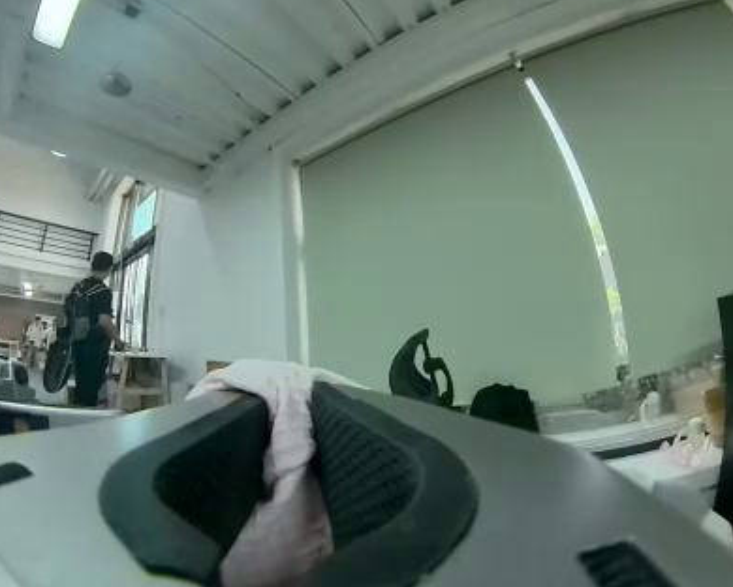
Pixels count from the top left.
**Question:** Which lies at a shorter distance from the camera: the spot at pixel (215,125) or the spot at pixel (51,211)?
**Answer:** the spot at pixel (215,125)

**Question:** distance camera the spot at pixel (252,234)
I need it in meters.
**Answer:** 2.09m

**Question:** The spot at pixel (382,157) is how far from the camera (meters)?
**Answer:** 1.82m

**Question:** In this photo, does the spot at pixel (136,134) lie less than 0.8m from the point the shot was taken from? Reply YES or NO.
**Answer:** NO

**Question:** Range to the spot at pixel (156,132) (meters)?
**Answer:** 1.79m

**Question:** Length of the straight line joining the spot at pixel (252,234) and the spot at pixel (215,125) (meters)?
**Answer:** 1.05m

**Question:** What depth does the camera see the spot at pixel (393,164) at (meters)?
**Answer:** 1.78m

